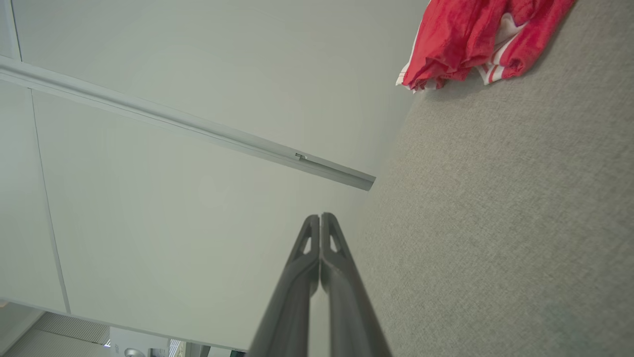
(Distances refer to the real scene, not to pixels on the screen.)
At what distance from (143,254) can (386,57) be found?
1.04 m

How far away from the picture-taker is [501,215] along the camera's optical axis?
17.1 cm

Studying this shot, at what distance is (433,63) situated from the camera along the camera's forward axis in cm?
23.1

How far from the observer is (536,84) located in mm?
172

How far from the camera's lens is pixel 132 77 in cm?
62.5

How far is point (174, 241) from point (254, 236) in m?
0.29

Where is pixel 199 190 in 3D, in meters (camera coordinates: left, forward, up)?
(0.382, 0.786, 0.028)

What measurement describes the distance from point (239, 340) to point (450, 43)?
131.2 cm

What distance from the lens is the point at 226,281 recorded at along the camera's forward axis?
966 millimetres

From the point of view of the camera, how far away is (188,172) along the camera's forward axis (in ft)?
2.49

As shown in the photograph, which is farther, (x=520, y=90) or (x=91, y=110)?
(x=91, y=110)

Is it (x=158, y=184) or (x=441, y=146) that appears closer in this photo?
(x=441, y=146)

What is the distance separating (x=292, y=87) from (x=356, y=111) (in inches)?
7.28

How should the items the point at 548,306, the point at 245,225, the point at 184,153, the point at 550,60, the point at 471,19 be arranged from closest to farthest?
the point at 548,306, the point at 550,60, the point at 471,19, the point at 184,153, the point at 245,225

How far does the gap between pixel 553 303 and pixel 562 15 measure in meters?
0.20

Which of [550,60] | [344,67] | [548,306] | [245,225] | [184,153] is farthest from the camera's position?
[245,225]

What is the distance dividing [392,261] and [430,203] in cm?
8.2

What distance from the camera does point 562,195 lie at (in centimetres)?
13.7

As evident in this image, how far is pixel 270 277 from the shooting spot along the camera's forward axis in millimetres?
961

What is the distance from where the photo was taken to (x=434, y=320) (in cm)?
20.0

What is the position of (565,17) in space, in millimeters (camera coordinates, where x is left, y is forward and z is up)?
(-179, 163, 130)

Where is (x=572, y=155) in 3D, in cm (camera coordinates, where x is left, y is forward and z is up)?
(-15.0, 13.7, 2.5)

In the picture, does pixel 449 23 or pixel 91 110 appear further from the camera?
pixel 91 110
